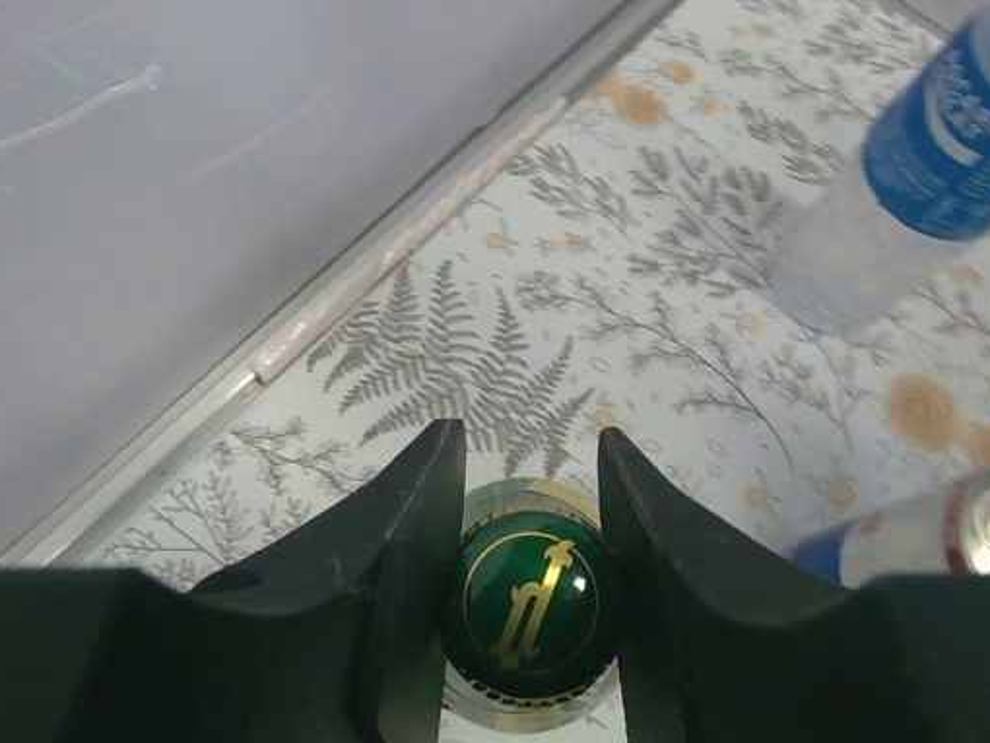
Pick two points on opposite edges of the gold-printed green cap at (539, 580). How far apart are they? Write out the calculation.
Real size ≈ 2.4 cm
Opposite edges: (518, 700), (552, 513)
Size in pixels = √((552 - 518)² + (700 - 513)²) = 190 px
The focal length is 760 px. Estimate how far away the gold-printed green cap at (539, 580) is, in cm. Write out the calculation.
Distance from the camera = focal length · real size / size in pixels = 760 · 2.4 / 190 = 9.6 cm
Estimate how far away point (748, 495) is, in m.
0.350
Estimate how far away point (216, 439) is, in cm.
33.9
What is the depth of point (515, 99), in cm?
45.3
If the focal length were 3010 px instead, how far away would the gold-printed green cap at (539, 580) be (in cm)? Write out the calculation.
Distance from the camera = focal length · real size / size in pixels = 3010 · 2.4 / 190 = 38.0 cm
